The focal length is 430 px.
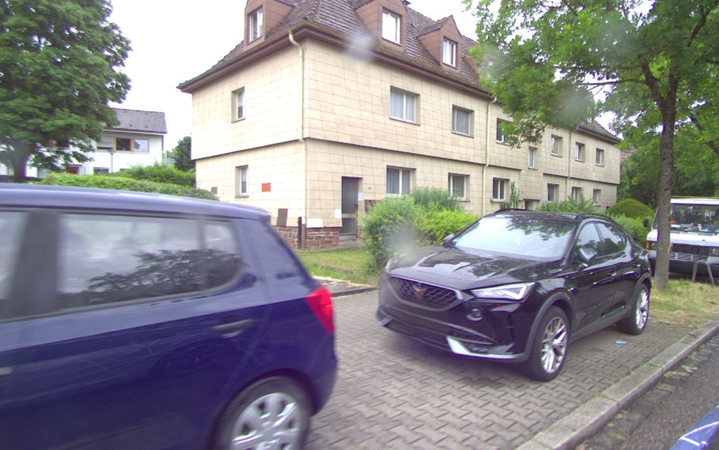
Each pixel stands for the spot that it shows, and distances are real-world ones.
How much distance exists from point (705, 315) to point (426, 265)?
5.74m

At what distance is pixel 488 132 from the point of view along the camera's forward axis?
19.3 metres

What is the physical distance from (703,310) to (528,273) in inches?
224

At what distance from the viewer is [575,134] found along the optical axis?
2599 cm

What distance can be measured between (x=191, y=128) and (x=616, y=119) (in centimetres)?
1541

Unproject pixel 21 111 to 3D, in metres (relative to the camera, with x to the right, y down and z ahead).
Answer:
(-16.25, -5.25, 20.35)

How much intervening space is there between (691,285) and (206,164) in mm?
16032

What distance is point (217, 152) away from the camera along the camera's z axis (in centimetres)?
1653

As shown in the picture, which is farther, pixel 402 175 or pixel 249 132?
pixel 402 175

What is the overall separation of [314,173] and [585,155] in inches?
860

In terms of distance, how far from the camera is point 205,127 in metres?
17.3

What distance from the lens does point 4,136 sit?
23916 millimetres

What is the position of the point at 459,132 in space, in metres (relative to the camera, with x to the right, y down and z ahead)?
(4.07, -3.63, 17.79)

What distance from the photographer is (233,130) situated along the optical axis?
15.6m

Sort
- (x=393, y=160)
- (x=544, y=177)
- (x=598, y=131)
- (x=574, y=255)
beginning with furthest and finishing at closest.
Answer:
(x=598, y=131) → (x=544, y=177) → (x=393, y=160) → (x=574, y=255)

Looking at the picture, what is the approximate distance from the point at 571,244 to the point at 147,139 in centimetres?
4068

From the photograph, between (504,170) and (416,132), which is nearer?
(416,132)

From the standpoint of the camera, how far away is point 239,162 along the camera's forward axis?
1564 centimetres

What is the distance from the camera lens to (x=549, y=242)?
6.63 m

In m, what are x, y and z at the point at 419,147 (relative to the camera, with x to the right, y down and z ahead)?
(2.18, -2.74, 16.01)

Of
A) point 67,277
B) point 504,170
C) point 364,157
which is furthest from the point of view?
point 504,170

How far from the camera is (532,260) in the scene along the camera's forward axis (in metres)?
4.14

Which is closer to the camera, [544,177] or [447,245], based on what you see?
[447,245]
